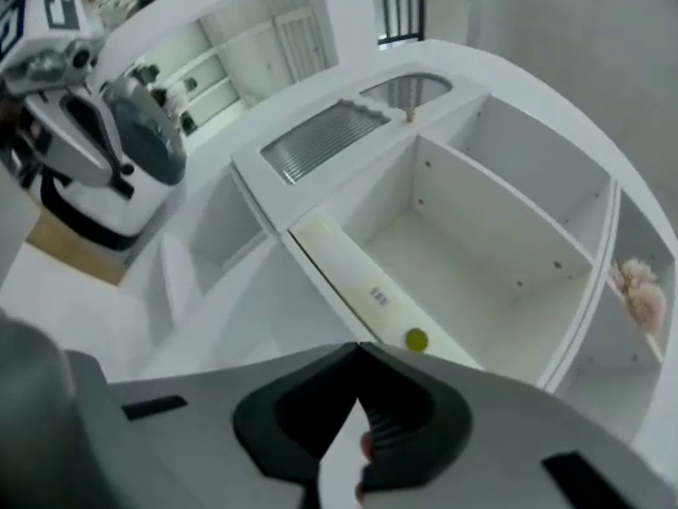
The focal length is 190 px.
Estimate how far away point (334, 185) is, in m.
0.290
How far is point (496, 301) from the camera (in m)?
0.390
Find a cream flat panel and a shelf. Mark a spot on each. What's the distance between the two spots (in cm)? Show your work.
Cream flat panel: pixel (351, 270), depth ≈ 23.7 cm
Shelf: pixel (469, 262), depth ≈ 43.8 cm
Gap in the image plane ≈ 28.2 cm
Depth gap = 43.8 - 23.7 = 20.1 cm
Straight-line distance = sqrt(gap in the image plane^2 + depth gap^2) = sqrt(28.2^2 + 20.1^2) = 34.6 cm
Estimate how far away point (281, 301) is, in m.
0.399
